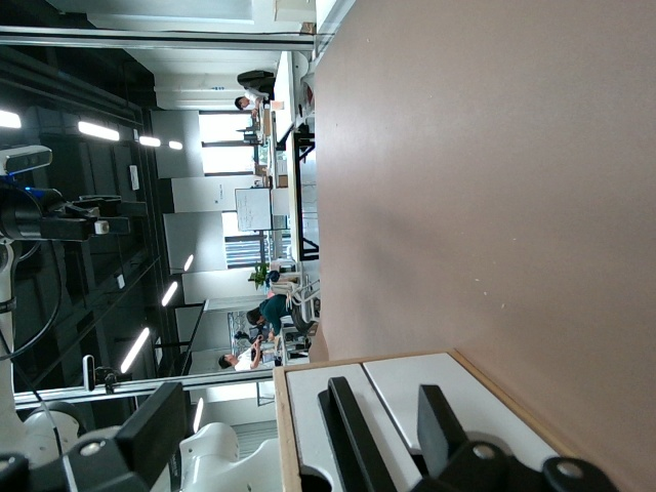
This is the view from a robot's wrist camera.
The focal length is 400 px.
- What depth does the camera see the surface at 373,456 at?
- 0.234m
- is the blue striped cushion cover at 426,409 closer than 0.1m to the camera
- not in frame
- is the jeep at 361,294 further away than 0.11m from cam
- can't see any jeep
- Camera distance of the handle at 354,431?
- 0.257m
